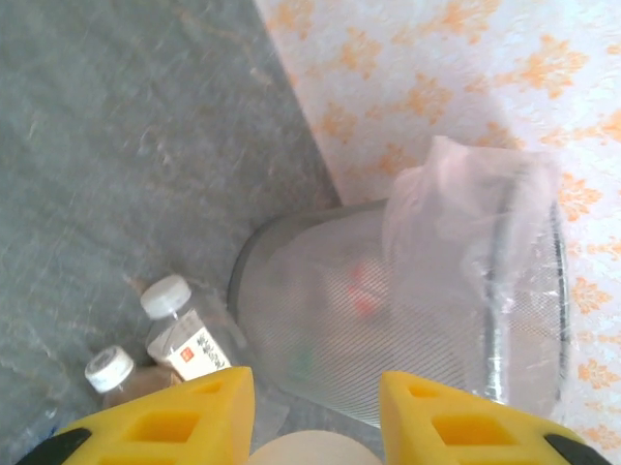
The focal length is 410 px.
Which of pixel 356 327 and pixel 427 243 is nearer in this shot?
pixel 427 243

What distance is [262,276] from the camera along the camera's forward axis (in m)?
0.434

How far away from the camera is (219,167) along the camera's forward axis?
1.424 feet

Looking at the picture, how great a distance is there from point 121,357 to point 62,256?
3.59 inches

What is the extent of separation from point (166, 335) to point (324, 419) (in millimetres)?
303

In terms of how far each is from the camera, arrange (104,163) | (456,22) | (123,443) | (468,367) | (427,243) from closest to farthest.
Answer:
(123,443), (468,367), (427,243), (104,163), (456,22)

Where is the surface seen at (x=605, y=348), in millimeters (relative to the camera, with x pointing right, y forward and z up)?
(387, 525, -152)

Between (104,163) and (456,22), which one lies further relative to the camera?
(456,22)

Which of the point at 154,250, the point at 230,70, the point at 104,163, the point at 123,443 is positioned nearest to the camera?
the point at 123,443

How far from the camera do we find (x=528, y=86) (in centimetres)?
40.3

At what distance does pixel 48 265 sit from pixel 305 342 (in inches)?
9.05

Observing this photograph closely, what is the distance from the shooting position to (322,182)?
1.862 ft

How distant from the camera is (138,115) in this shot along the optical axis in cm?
36.6

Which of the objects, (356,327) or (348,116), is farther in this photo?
(348,116)

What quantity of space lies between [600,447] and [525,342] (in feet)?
1.249

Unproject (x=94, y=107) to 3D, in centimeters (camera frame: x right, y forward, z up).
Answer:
(-17.9, 33.7, 10.4)

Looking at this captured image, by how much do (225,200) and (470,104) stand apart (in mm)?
285

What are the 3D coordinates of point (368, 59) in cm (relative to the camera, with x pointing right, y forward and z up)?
(6.8, 47.1, 20.0)

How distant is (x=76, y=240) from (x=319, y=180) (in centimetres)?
32.3

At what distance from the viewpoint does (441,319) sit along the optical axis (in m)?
0.253

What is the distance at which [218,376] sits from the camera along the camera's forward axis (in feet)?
0.280

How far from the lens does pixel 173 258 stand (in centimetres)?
38.6

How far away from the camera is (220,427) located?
0.068 m
